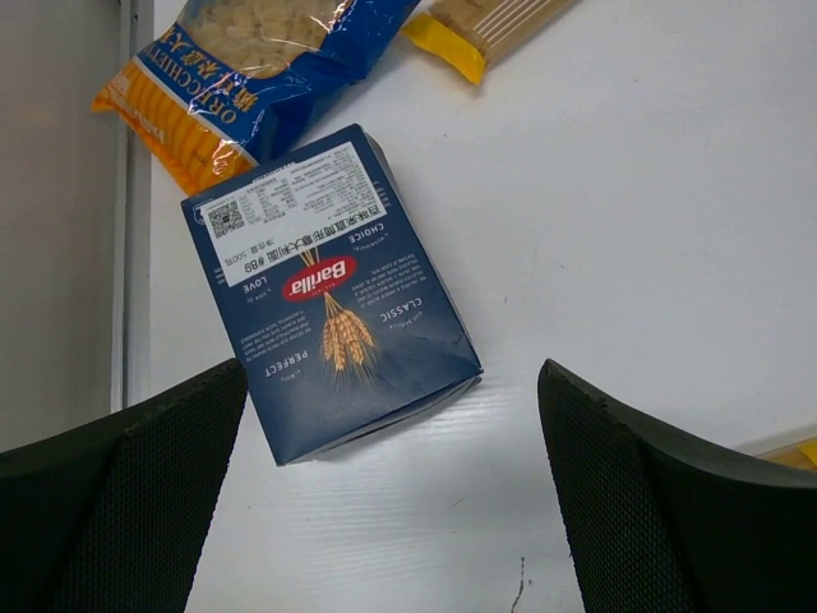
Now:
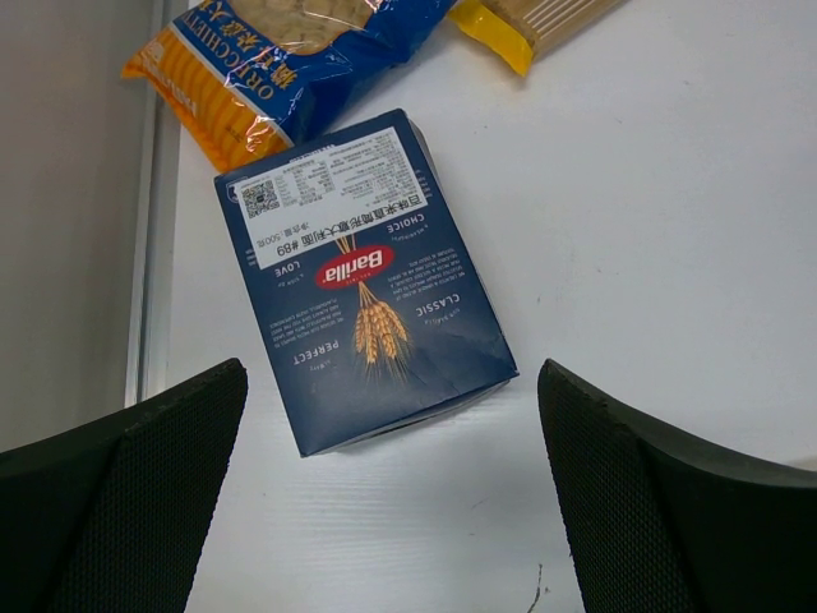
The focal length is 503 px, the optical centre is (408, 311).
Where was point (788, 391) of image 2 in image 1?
[752, 370]
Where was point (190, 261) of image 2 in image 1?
[167, 284]
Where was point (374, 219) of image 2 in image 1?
[336, 231]
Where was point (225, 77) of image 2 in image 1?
[188, 104]
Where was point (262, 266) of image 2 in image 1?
[230, 283]
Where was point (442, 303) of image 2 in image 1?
[405, 307]
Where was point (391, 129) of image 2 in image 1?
[348, 144]
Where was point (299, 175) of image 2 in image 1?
[262, 194]
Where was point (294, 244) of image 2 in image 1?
[260, 260]
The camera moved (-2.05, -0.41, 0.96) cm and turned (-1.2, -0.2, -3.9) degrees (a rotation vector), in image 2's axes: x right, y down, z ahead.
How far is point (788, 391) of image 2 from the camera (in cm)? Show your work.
In image 1: (752, 370)
Lens distortion: small
Corrected for the turn = (752, 370) rotated by (1.2, 0.2, 3.9) degrees = (749, 383)
Shift in x = 749 - 788 = -39 px
Pixels from centre = 749 - 408 = 341 px
Depth = (focal length × move right - pixels from centre × move ahead) / shift = (503 × (-2.05) - 341 × 0.96) / (-39) = (-1031.15 - 327.36) / (-39) = -1358.51 / (-39) = 34.8 cm
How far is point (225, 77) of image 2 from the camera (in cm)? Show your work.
In image 1: (188, 104)
Lens distortion: small
Corrected for the turn = (188, 104) rotated by (1.2, 0.2, 3.9) degrees = (203, 77)
Shift in x = 203 - 225 = -22 px
Pixels from centre = 203 - 408 = -205 px
Depth = (focal length × move right - pixels from centre × move ahead) / shift = (503 × (-2.05) - (-205) × 0.96) / (-22) = (-1031.15 - (-196.8)) / (-22) = -834.35 / (-22) = 37.9 cm
